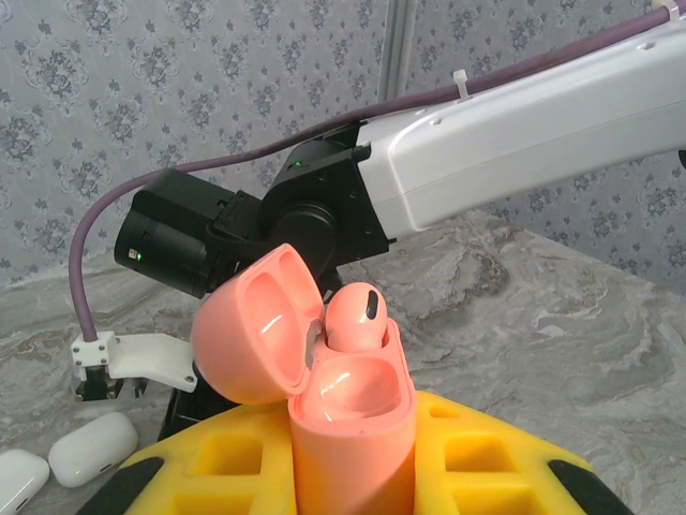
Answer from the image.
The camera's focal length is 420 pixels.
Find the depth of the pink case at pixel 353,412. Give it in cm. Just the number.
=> 7.1
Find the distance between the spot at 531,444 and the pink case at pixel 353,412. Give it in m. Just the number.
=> 0.029
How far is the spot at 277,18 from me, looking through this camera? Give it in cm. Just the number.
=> 65.1
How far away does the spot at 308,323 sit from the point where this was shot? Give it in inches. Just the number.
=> 3.6
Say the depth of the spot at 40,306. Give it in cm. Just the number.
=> 48.5
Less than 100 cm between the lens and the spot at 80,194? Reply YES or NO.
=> YES.
